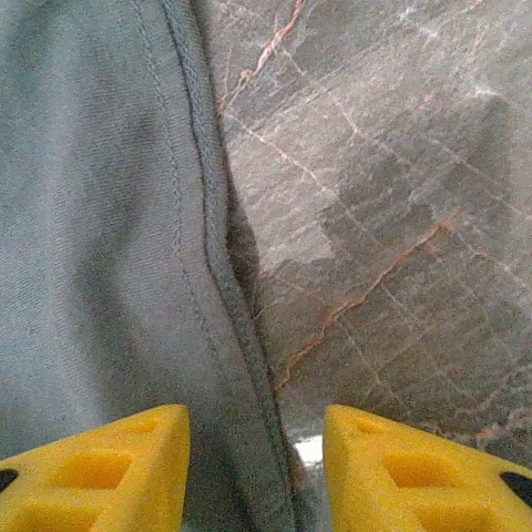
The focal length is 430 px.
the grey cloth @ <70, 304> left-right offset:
left by 47 mm
